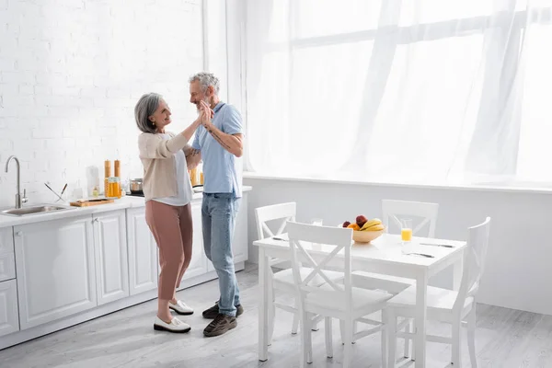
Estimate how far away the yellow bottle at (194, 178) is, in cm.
472.3
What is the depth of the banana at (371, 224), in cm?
287.5
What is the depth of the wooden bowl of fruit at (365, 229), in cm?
287.3
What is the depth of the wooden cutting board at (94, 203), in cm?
368.6
